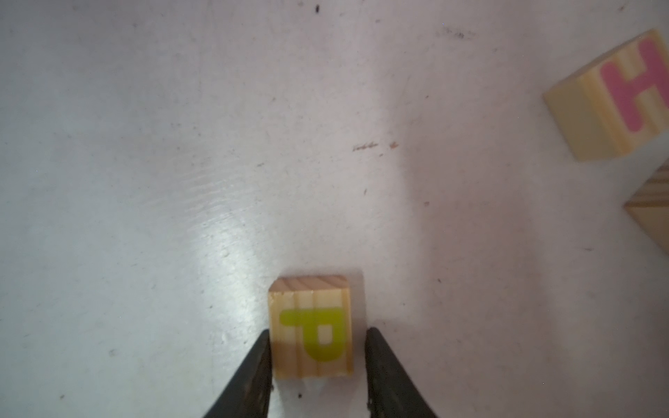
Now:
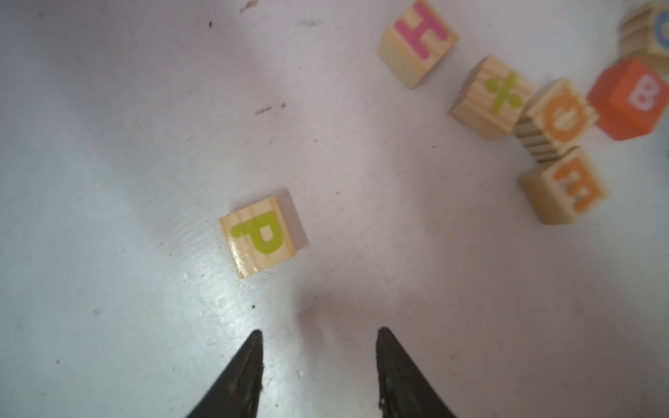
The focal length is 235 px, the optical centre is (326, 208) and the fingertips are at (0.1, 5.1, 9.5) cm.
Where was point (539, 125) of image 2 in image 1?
out of view
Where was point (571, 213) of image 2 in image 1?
out of view
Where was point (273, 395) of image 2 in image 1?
out of view
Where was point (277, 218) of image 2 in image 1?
[345, 318]
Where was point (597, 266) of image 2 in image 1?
out of view
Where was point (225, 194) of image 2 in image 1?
[293, 247]
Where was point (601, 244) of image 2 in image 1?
out of view
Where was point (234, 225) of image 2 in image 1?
[286, 309]
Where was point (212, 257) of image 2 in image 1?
[260, 323]
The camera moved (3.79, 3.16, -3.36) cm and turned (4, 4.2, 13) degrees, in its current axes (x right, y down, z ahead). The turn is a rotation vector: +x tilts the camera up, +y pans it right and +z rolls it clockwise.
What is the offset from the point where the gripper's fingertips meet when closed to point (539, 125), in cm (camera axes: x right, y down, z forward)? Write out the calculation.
Match in image 1: out of view, so can't triangulate
Estimated depth ≈ 12.7 cm
Right of the camera ≈ 11.6 cm
Down from the camera ≈ -4.2 cm
From the fingertips = (right, down, depth) - fingertips = (11.6, -4.2, 12.7) - (0.1, 5.1, 9.5) = (11.5, -9.3, 3.2) cm
Between the fingers? no
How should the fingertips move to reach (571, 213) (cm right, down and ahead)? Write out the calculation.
Match in image 1: out of view, so can't triangulate
Estimated depth ≈ 12.4 cm
Right of the camera ≈ 13.1 cm
Down from the camera ≈ 0.2 cm
From the fingertips = (right, down, depth) - fingertips = (13.1, 0.2, 12.4) - (0.1, 5.1, 9.5) = (13.0, -4.9, 2.9) cm
Between the fingers? no
